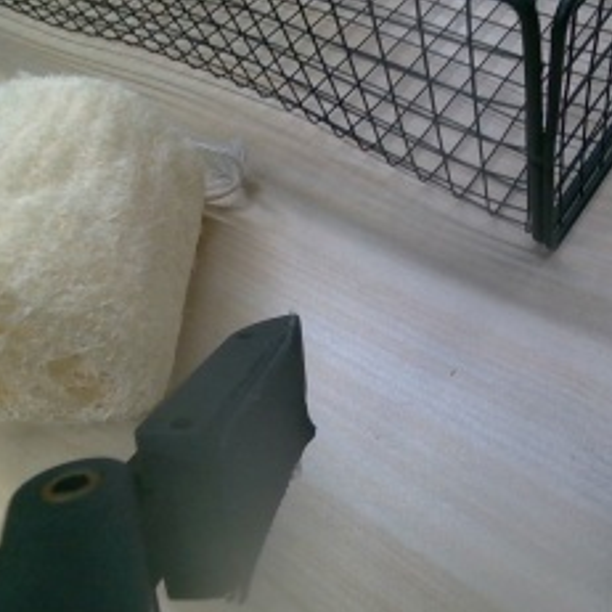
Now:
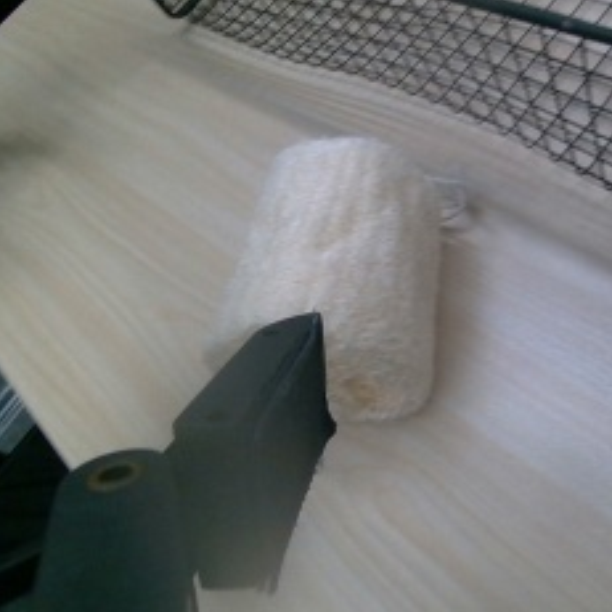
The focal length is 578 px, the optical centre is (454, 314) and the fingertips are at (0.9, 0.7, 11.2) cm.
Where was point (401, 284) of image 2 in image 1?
[130, 246]
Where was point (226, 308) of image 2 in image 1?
out of view
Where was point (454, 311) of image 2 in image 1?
[212, 293]
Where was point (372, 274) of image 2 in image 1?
[87, 228]
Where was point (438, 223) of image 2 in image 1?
[202, 195]
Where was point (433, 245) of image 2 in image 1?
[188, 214]
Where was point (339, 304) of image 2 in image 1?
[30, 257]
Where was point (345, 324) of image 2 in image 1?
[36, 282]
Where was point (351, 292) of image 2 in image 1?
[50, 245]
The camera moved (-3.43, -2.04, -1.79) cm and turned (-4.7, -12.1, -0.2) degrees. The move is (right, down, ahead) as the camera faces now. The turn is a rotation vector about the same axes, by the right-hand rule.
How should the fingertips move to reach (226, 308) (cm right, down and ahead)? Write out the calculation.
In image 1: out of view, so can't triangulate
Depth by eye ≈ 16.1 cm
Right of the camera = (x - centre x) × depth / focal length = (226 - 454) × 16.1 / 578 = -6.4 cm
Down from the camera = (y - centre y) × depth / focal length = (308 - 314) × 16.1 / 578 = -0.2 cm
Offset = (right, down, depth) - fingertips = (-6.4, -0.2, 16.1) - (0.9, 0.7, 11.2) = (-7.3, -0.9, 4.9) cm
Between the fingers? no
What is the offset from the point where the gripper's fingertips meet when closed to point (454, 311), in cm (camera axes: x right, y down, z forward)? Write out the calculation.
In image 1: (212, 293)
Lens distortion: small
With the camera's turn undone = (212, 293) rotated by (4.7, 12.1, 0.2) degrees = (345, 247)
Disparity in x = 345 - 454 = -109 px
Pixels from centre = 345 - 454 = -109 px
Depth = (focal length × move right - pixels from centre × move ahead) / disparity = (578 × (-3.43) - (-109) × (-1.79)) / (-109) = (-1982.54 - 195.11) / (-109) = -2177.65 / (-109) = 20.0 cm
Right of the camera = (x - centre x) × depth / focal length = (454 - 454) × 20.0 / 578 = 0.0 cm
Down from the camera = (y - centre y) × depth / focal length = (311 - 314) × 20.0 / 578 = -0.1 cm
Offset = (right, down, depth) - fingertips = (0.0, -0.1, 20.0) - (0.9, 0.7, 11.2) = (-0.9, -0.8, 8.8) cm
Between the fingers? no
